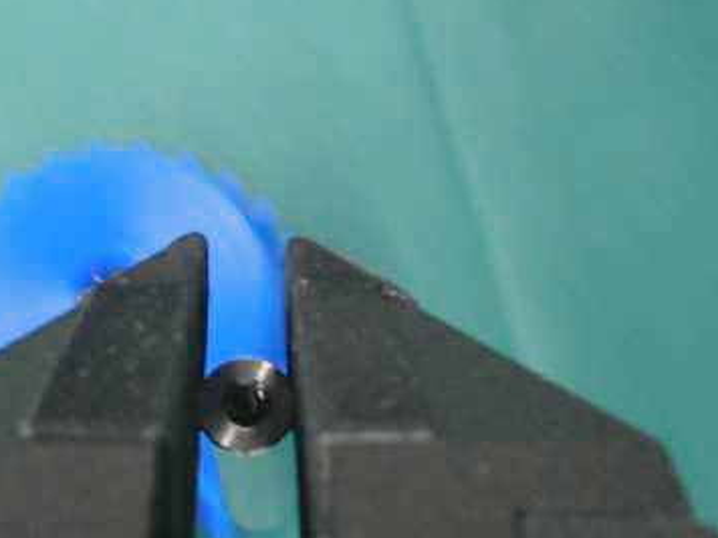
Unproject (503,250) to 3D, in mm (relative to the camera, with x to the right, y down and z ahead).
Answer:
(33, -4, 307)

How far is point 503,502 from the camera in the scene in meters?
0.087

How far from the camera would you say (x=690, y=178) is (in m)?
0.320

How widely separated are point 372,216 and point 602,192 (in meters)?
0.055

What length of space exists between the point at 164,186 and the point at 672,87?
0.462 feet

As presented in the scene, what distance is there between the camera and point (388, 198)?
310mm

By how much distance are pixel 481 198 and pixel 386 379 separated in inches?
8.17

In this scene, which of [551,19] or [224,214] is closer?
[224,214]

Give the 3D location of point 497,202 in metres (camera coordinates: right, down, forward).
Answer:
(0.032, -0.016, 0.312)

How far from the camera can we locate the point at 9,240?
248 mm

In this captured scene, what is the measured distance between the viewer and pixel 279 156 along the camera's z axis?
31.3cm

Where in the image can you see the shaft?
[247, 406]

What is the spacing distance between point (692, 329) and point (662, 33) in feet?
0.269

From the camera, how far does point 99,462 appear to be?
3.57 inches

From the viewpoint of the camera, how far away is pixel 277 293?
250 mm

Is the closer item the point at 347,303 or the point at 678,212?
the point at 347,303

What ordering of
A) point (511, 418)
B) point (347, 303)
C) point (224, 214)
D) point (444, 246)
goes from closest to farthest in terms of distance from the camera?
1. point (511, 418)
2. point (347, 303)
3. point (224, 214)
4. point (444, 246)

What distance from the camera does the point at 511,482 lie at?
9.0 cm
